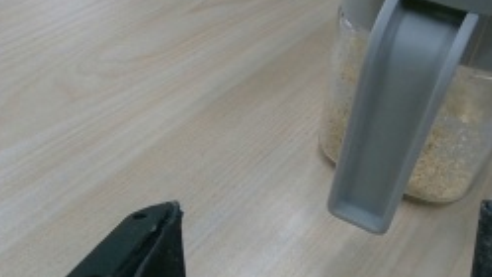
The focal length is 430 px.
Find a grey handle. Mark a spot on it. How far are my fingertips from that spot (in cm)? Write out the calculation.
Where the fingertips would meet: at (335, 220), depth ≈ 11.2 cm
Grey handle: at (419, 34), depth ≈ 10.6 cm
Ahead = object depth - fingertip depth = 10.6 - 11.2 = -0.6 cm
Right of the fingertips ≈ 2.0 cm
Down from the fingertips ≈ -4.7 cm
Distance = sqrt(ahead^2 + right^2 + down^2) = sqrt((-0.6)^2 + 2.0^2 + (-4.7)^2) = 5.1 cm
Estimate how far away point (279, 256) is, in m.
0.158
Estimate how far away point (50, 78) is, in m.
0.210
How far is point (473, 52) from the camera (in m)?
0.123
